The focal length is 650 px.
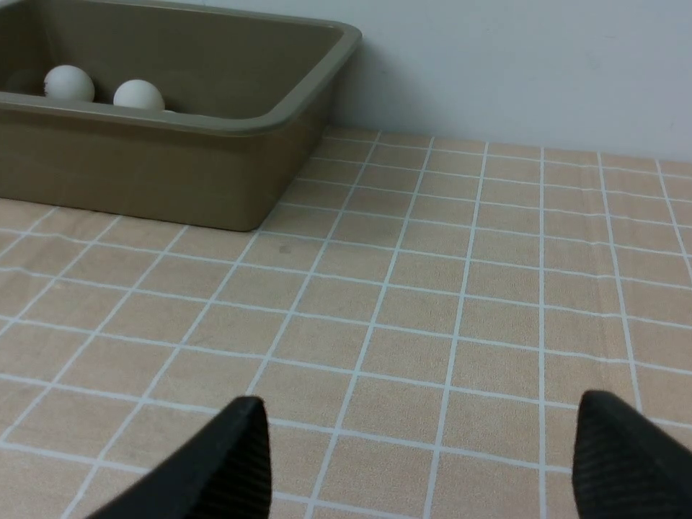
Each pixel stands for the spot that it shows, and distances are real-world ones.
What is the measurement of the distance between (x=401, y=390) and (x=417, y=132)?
1.078 ft

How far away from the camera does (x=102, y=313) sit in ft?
1.25

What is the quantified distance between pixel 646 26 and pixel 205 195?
1.182 ft

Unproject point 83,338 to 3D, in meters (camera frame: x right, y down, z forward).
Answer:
(-0.140, 0.043, 0.365)

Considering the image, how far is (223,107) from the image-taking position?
2.001ft

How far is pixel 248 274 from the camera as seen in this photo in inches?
16.24

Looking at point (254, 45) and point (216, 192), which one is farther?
point (254, 45)

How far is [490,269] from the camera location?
0.42 meters

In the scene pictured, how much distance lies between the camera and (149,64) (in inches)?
23.97

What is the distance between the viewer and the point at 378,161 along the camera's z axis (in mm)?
552

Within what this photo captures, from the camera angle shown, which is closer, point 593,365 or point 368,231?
point 593,365

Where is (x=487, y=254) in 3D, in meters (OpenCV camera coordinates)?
(0.095, -0.003, 0.432)

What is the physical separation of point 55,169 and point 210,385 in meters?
0.22

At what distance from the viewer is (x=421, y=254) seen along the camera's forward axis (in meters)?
0.43

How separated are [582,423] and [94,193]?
41.7 cm

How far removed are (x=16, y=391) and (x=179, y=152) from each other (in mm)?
161

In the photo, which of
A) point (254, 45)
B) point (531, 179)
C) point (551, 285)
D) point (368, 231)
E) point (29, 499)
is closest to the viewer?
point (29, 499)

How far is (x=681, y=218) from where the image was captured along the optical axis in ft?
1.54

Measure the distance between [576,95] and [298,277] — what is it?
30.2 centimetres

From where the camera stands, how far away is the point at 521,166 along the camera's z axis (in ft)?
1.79

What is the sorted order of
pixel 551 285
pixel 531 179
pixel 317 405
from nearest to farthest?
pixel 317 405
pixel 551 285
pixel 531 179

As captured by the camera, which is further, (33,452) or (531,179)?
(531,179)

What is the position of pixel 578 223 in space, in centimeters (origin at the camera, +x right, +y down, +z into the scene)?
(16.9, -2.6, 46.6)
